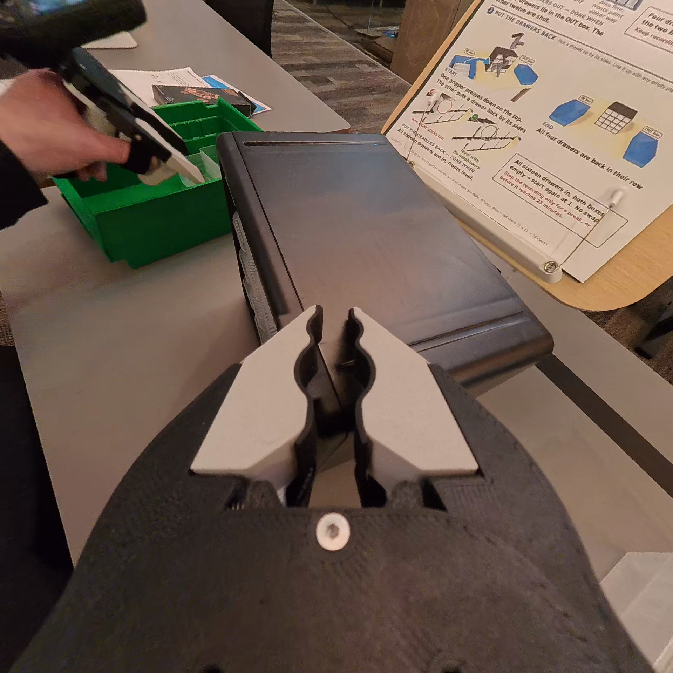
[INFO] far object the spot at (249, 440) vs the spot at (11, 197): the spot at (11, 197)
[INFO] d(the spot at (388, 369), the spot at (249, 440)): 1.9 inches
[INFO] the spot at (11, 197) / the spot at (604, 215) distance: 22.4 inches
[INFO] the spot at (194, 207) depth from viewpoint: 15.4 inches
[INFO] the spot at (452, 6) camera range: 88.8 inches
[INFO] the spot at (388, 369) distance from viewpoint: 3.6 inches
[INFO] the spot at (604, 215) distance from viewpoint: 10.7 inches
